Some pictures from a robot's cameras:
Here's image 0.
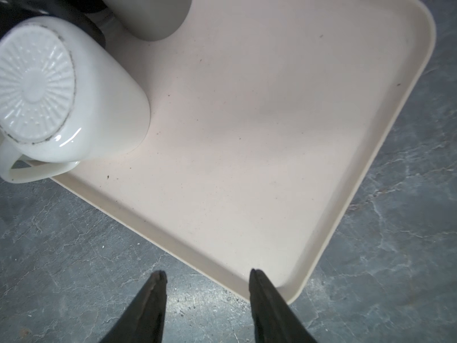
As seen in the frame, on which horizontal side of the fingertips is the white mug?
left
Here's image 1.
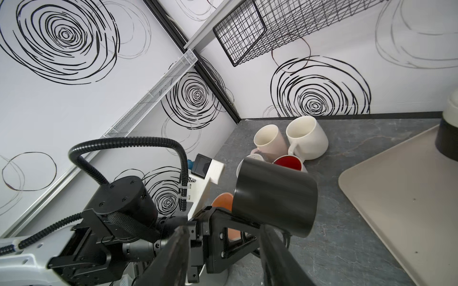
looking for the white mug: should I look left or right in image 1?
right
